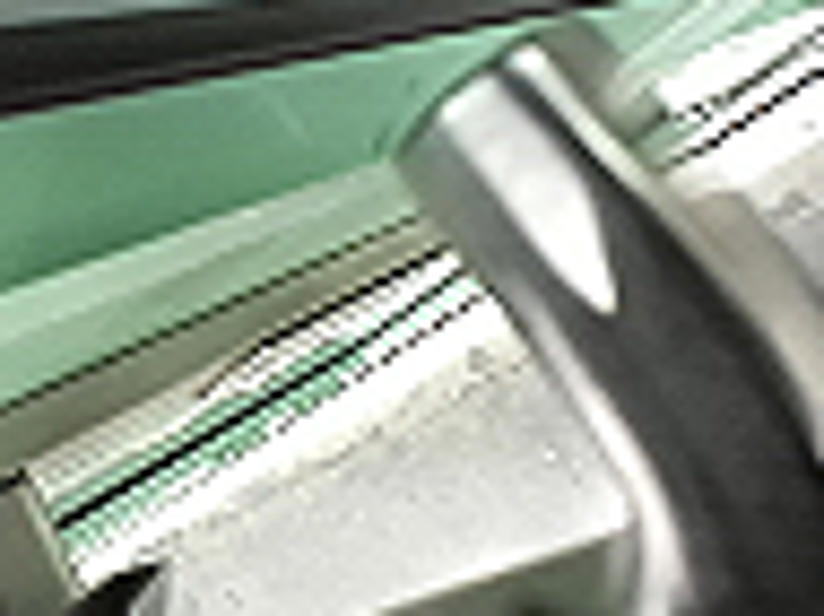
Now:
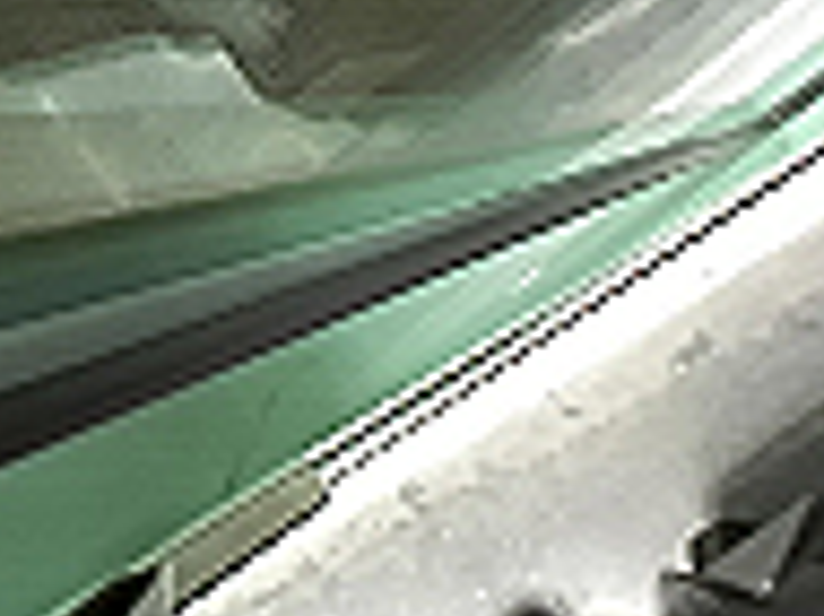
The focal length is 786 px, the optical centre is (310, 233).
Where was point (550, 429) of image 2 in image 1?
hidden
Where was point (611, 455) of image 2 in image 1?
hidden
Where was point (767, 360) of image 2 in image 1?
out of view
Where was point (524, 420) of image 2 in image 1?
hidden
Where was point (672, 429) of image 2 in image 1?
hidden
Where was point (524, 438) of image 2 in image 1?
hidden
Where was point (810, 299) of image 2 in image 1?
out of view
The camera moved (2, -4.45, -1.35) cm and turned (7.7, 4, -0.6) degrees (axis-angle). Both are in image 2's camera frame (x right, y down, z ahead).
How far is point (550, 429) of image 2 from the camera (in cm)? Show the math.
In image 1: hidden, so can't triangulate
Depth by eye ≈ 118.7 cm
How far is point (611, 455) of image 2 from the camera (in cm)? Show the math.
In image 1: hidden, so can't triangulate
Depth by eye ≈ 113.4 cm
